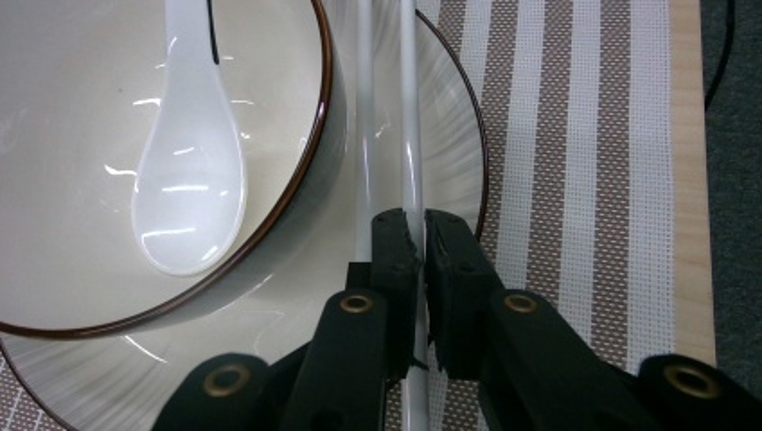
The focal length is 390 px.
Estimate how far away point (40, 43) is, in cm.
12.1
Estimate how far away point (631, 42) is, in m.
0.158
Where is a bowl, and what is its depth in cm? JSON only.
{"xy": [88, 135], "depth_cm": 13.7}
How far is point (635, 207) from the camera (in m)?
0.141
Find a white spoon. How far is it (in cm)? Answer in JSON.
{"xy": [189, 180], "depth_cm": 12.7}
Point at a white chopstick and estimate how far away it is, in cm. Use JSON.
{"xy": [410, 115], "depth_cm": 11.1}
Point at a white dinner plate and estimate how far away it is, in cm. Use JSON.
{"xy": [455, 153], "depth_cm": 13.2}
